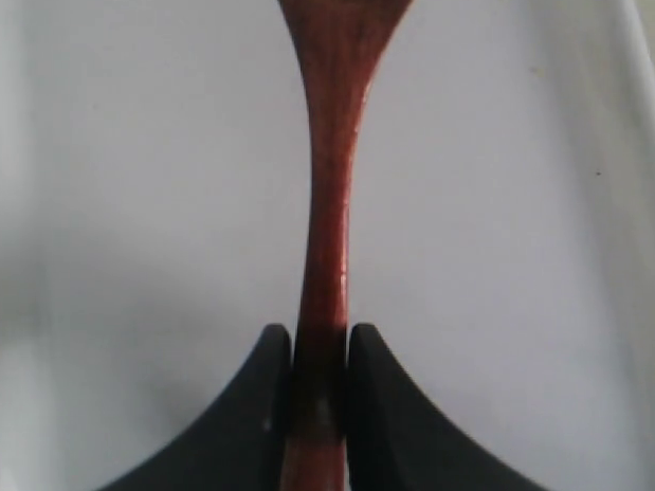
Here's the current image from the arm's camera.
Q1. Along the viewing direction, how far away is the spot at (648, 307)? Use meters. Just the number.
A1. 0.150

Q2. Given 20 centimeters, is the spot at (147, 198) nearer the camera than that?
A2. Yes.

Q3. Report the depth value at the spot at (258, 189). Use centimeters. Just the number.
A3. 15.1

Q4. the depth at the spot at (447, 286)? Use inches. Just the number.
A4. 5.9

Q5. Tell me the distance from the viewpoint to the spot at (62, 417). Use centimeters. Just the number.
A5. 14.0

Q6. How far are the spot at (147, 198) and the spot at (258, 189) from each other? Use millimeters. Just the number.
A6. 32

